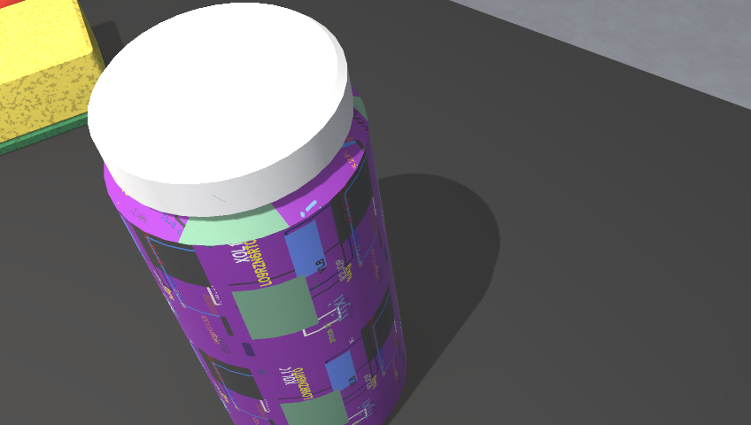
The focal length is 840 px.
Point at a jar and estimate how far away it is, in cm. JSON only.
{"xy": [258, 210], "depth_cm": 18.8}
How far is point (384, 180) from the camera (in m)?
0.360
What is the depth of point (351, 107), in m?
0.198
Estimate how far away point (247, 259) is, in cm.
19.3
